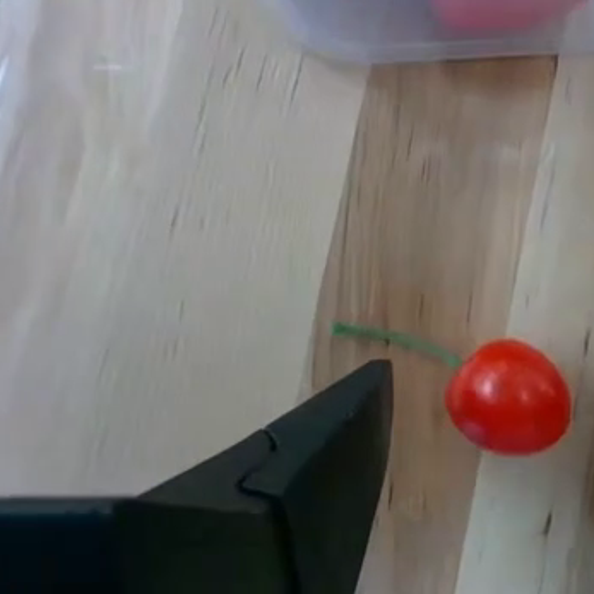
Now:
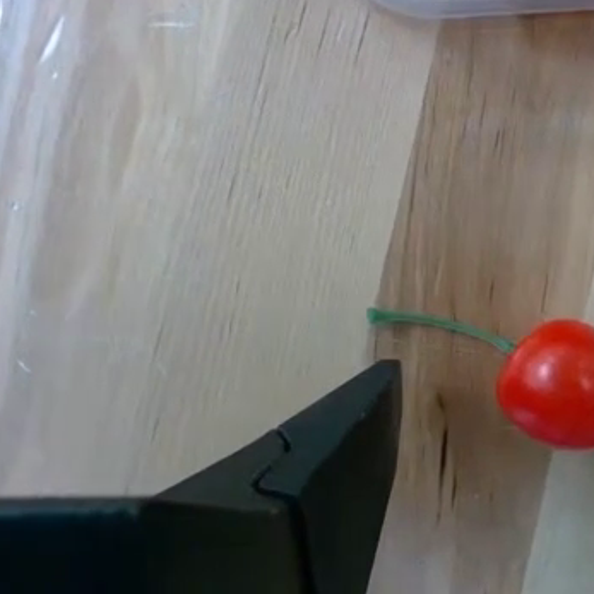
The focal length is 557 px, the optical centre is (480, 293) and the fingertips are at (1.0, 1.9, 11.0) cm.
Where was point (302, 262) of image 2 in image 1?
[243, 284]
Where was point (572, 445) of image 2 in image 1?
[515, 452]
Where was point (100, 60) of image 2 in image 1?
[42, 101]
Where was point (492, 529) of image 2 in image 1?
[427, 528]
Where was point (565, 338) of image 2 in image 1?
[506, 355]
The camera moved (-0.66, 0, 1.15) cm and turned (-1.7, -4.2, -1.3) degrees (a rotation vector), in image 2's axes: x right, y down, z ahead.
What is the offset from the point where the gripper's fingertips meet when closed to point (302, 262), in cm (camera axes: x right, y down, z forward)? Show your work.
Same point in image 1: (243, 284)
Lens distortion: small, but the shift is too small to rely on once the turn is undone
Depth ≈ 11.4 cm
Right of the camera = (x − centre x) × depth ÷ focal length = (302 − 480) × 11.4 ÷ 557 = -3.6 cm
Down from the camera = (y − centre y) × depth ÷ focal length = (262 − 293) × 11.4 ÷ 557 = -0.6 cm
From the fingertips = (right, down, depth) − fingertips = (-3.6, -0.6, 11.4) − (1.0, 1.9, 11.0) = (-4.6, -2.5, 0.4) cm
Between the fingers? no
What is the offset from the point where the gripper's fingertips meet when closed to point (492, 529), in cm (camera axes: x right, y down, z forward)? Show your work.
Same point in image 1: (427, 528)
Lens distortion: small
Corrected for the turn = (427, 528) rotated by (1.7, 4.2, 1.3) degrees = (463, 507)
Parallax in x = 463 − 492 = -29 px
Pixels from centre = 463 − 480 = -17 px
Depth = (focal length × move right − pixels from centre × move ahead) ÷ parallax = (557 × (-0.66) − (-17) × 1.15) ÷ (-29) = (-367.62 − (-19.55)) ÷ (-29) = -348.07 ÷ (-29) = 12.0 cm
Right of the camera = (x − centre x) × depth ÷ focal length = (492 − 480) × 12.0 ÷ 557 = 0.3 cm
Down from the camera = (y − centre y) × depth ÷ focal length = (529 − 293) × 12.0 ÷ 557 = 5.1 cm
From the fingertips = (right, down, depth) − fingertips = (0.3, 5.1, 12.0) − (1.0, 1.9, 11.0) = (-0.7, 3.2, 1.0) cm
Between the fingers? no
